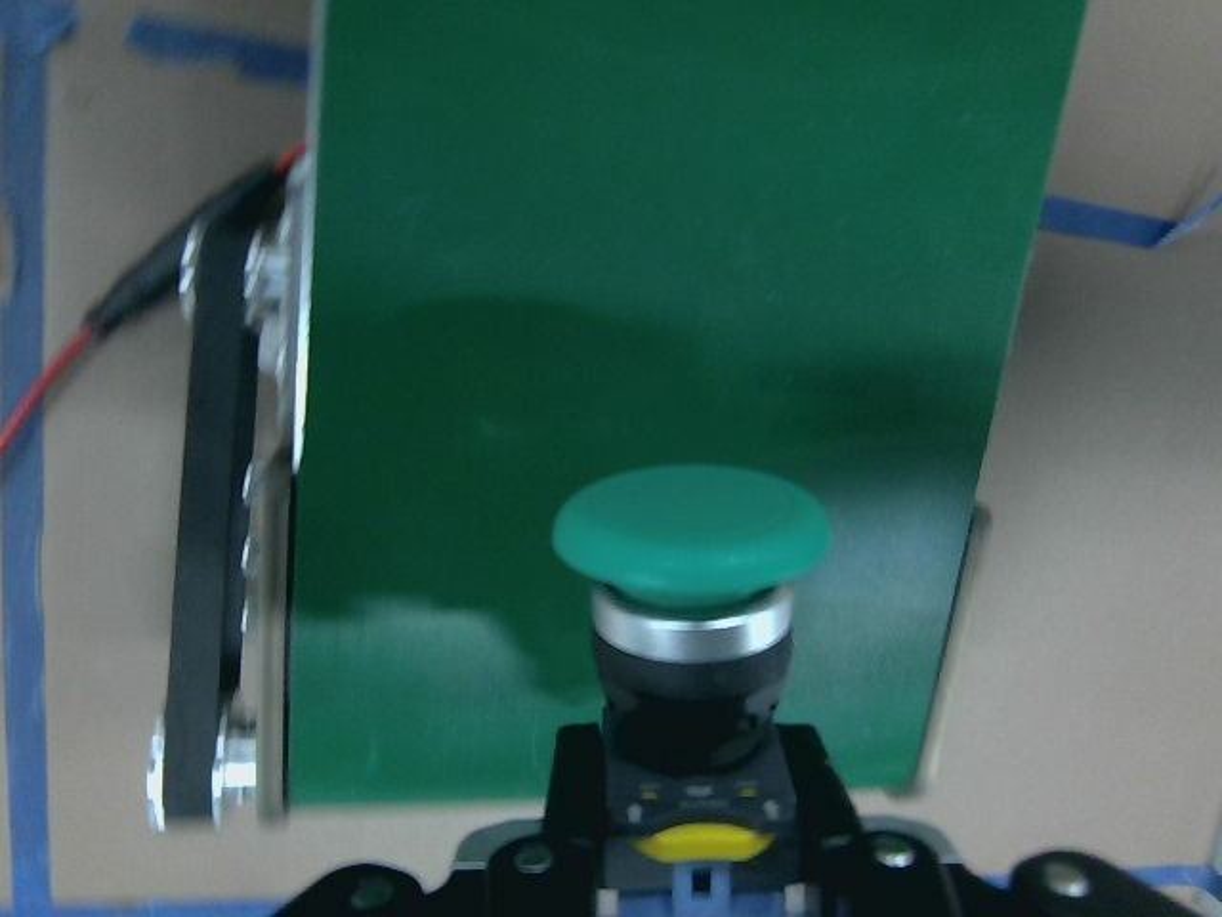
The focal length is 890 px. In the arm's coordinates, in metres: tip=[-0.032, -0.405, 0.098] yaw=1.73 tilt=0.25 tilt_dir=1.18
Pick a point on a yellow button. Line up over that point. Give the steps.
Yellow button: pixel (694, 841)
Spot straight below the gripper: (637, 682)
Offset right in the picture ~ -0.009 m (measured parallel to the ground, though from here the point appears right of the landing spot)
Offset up in the picture ~ 0.019 m (measured parallel to the ground, though from here the point appears below the landing spot)
Picture right, in the arm's axes = (cos(yaw), sin(yaw)) = (cos(1.73), sin(1.73)) = (-0.159, 0.987)
Picture up, in the arm's axes = (-sin(yaw), cos(yaw)) = (-0.987, -0.159)
Move = offset right * picture right + offset up * picture up = -0.009 * (-0.159, 0.987) + 0.019 * (-0.987, -0.159) = (-0.017, -0.012) m
Goal = tip + move = (-0.032, -0.405) + (-0.017, -0.012) = (-0.049, -0.417) m
Length of the move = sqrt((-0.017)**2 + (-0.012)**2) = 0.021 m
Already lined up (within 0.02 m)? 0.021 >= 0.02, so no
